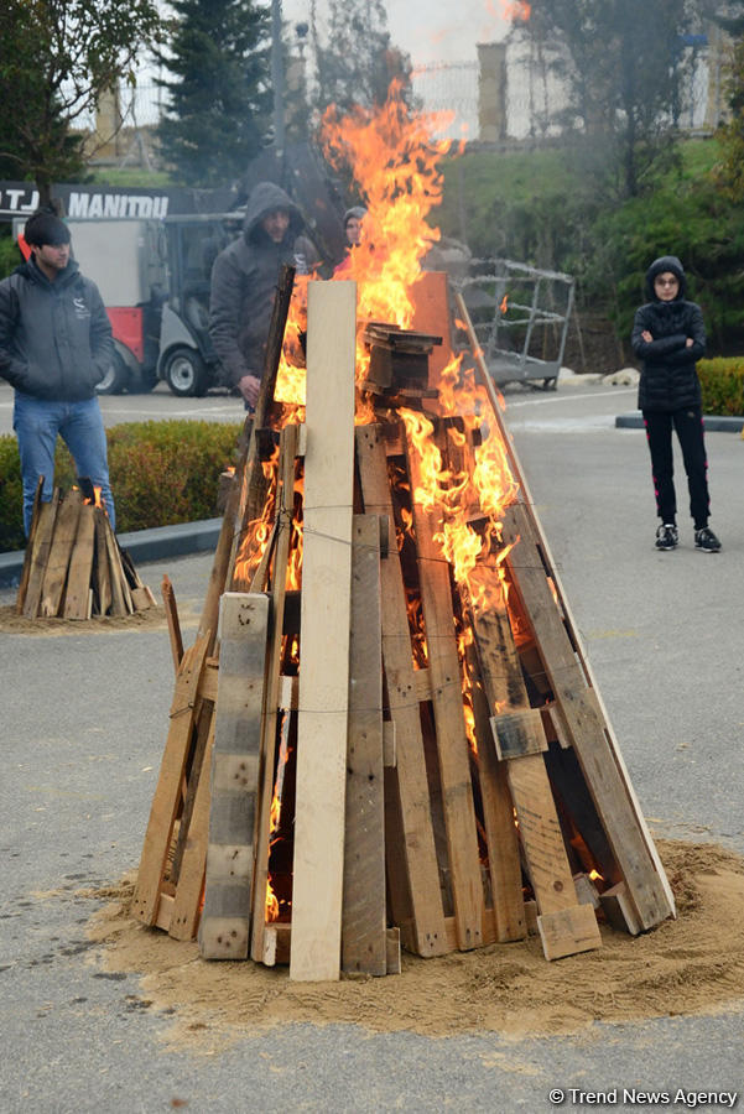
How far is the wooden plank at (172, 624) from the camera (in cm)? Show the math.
Edges: (164, 574), (180, 666)
Physical size ≈ 27.8 cm
Size in the image = √((180 - 164)² + (666 - 574)²) = 93 px
Focal length ≈ 1530 px
Distance = focal length × physical size / size in the image = 1530 × 27.8 / 93 = 457.4 cm
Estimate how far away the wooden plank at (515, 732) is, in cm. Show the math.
Edges: (493, 740), (544, 730)
Physical size ≈ 13.6 cm
Size in the image = √((544 - 493)² + (740 - 730)²) = 52 px
Distance = focal length × physical size / size in the image = 1530 × 13.6 / 52 = 400.2 cm
